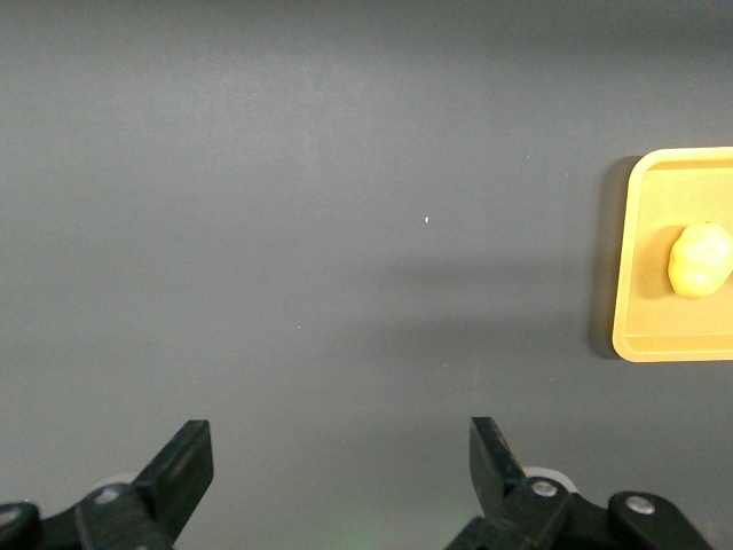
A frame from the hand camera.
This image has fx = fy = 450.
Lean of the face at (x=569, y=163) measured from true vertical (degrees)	90
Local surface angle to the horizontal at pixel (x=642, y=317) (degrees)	0
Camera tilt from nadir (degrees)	14
